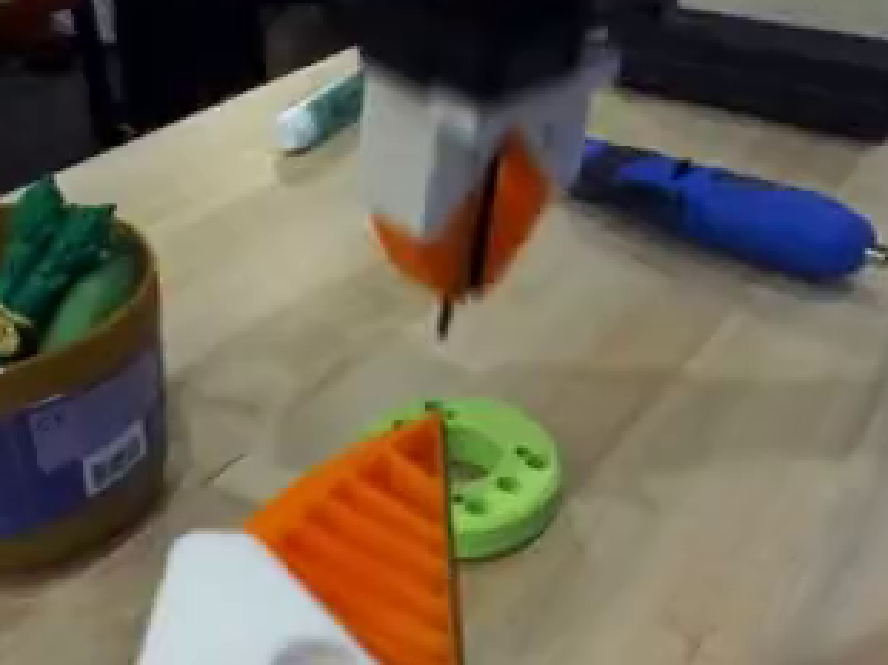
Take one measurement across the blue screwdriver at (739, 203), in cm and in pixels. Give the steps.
Actual size: about 4.3 cm
Edges: (725, 251), (747, 177)
Apparent size = sqrt((747 - 725)^2 + (251 - 177)^2) = 77 px
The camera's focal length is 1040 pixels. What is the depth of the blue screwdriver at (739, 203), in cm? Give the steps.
Distance = focal length * actual size / apparent size = 1040 * 4.3 / 77 = 58.1 cm
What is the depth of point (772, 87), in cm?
77.1
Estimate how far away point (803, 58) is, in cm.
74.7
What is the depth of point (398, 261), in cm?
36.1
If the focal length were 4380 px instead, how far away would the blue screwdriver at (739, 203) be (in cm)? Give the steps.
Distance = focal length * actual size / apparent size = 4380 * 4.3 / 77 = 244.6 cm
